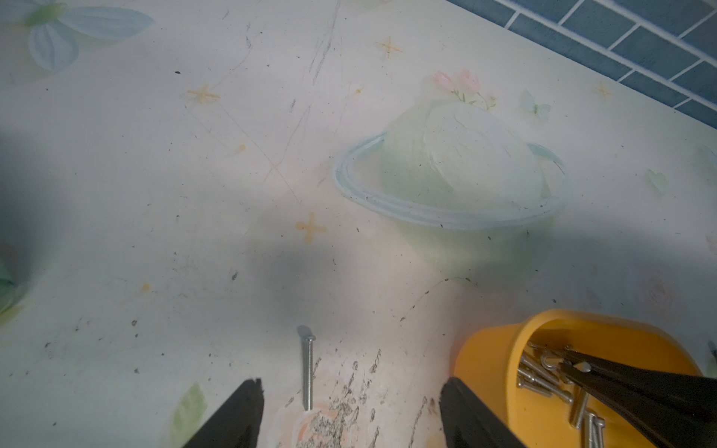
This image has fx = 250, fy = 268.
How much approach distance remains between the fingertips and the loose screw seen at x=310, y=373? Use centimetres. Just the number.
4.9

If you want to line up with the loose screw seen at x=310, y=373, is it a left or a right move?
left

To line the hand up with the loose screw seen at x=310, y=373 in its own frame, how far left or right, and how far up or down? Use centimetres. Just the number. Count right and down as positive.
[-2.7, 6.2]

